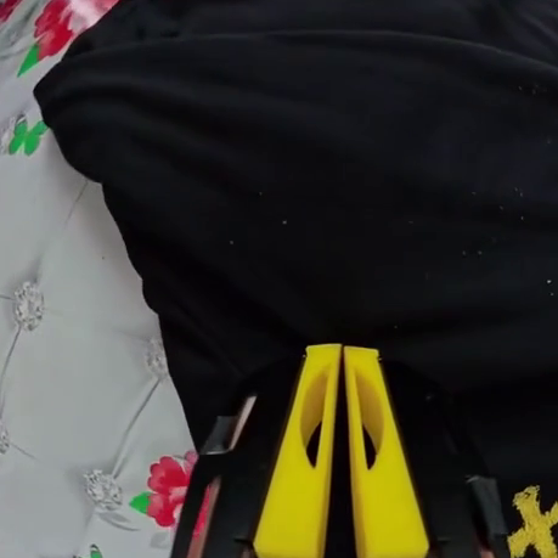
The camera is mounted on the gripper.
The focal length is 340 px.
(1) Distance, the surface at (207,218) to the surface at (184,73)?
Solution: roughly 84 millimeters
(2) how far the surface at (276,73) from the surface at (320,341)
Solution: roughly 138 millimeters
(3) Guess how far the surface at (207,218) is from the lens.
Solution: roughly 158 millimeters
(4) is the surface at (180,305) further away than 300 millimeters from cam
Write 1 for yes and 0 for no.
Solution: 0
(5) The surface at (401,173) from the surface at (180,305), distance?
Solution: roughly 122 millimeters
(6) What is the depth value of the surface at (276,73)?
Solution: roughly 166 millimeters
(7) Say the depth of the surface at (383,242).
Solution: roughly 151 millimeters
(8) What depth does the camera see the surface at (184,73) at?
Solution: roughly 166 millimeters
